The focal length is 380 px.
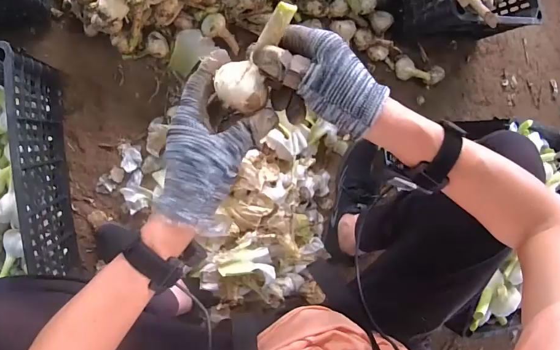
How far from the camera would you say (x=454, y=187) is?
0.323 metres

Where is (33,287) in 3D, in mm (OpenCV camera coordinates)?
(-231, 119, 300)

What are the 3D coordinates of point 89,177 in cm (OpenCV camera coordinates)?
(-37.1, 1.2, 67.5)

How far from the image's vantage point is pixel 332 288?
1.863 ft

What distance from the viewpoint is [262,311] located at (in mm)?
737

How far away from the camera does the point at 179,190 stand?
29.8 centimetres

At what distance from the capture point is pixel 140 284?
295mm

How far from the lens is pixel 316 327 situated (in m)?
0.451

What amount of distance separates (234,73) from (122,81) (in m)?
0.452

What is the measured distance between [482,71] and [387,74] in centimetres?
33.2

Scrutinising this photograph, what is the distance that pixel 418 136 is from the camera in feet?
0.995

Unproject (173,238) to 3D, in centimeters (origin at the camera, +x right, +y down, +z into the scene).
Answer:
(-8.8, 5.5, 30.7)

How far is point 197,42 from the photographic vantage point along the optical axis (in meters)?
0.625

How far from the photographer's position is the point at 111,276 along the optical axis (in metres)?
0.277
